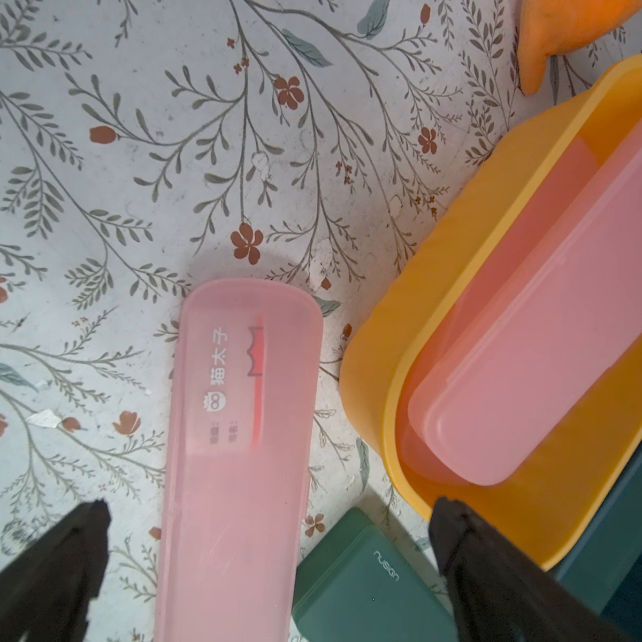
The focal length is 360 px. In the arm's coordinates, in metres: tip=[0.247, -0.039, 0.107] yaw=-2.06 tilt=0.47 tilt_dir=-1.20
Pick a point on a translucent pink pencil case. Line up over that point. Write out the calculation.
Translucent pink pencil case: at (246, 368)
Where the gripper would land: (226, 408)
Error right in the image ≈ 0.010 m
Error up in the image ≈ 0.017 m
Image right, in the arm's axes = (cos(yaw), sin(yaw)) = (cos(-2.06), sin(-2.06)) = (-0.470, -0.883)
Image up, in the arm's axes = (-sin(yaw), cos(yaw)) = (0.883, -0.470)
Move = error right · image right + error up · image up = 0.010 · (-0.470, -0.883) + 0.017 · (0.883, -0.470) = (0.010, -0.017) m
Target = tip + move = (0.247, -0.039) + (0.010, -0.017) = (0.257, -0.056) m
Distance to move = √(0.010² + (-0.017)²) = 0.01972 m
Lined up to begin with (within 0.02 m)? 0.01972 < 0.02, so yes
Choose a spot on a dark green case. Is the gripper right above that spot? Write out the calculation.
Dark green case: at (364, 598)
Where the gripper would land: (226, 408)
Error right in the image ≈ 0.076 m
Error up in the image ≈ -0.111 m
Image right, in the arm's axes = (cos(yaw), sin(yaw)) = (cos(-2.06), sin(-2.06)) = (-0.470, -0.883)
Image up, in the arm's axes = (-sin(yaw), cos(yaw)) = (0.883, -0.470)
Move = error right · image right + error up · image up = 0.076 · (-0.470, -0.883) + (-0.111) · (0.883, -0.470) = (-0.134, -0.015) m
Target = tip + move = (0.247, -0.039) + (-0.134, -0.015) = (0.113, -0.054) m
Distance to move = √((-0.134)² + (-0.015)²) = 0.135 m
Lined up (within 0.02 m)? 0.135 ≥ 0.02, so no
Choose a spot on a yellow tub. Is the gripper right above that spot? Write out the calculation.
Yellow tub: at (542, 506)
Where the gripper would land: (226, 408)
Error right in the image ≈ 0.176 m
Error up in the image ≈ -0.064 m
Image right, in the arm's axes = (cos(yaw), sin(yaw)) = (cos(-2.06), sin(-2.06)) = (-0.470, -0.883)
Image up, in the arm's axes = (-sin(yaw), cos(yaw)) = (0.883, -0.470)
Move = error right · image right + error up · image up = 0.176 · (-0.470, -0.883) + (-0.064) · (0.883, -0.470) = (-0.139, -0.125) m
Target = tip + move = (0.247, -0.039) + (-0.139, -0.125) = (0.108, -0.164) m
Distance to move = √((-0.139)² + (-0.125)²) = 0.187 m
Lined up (within 0.02 m)? 0.187 ≥ 0.02, so no
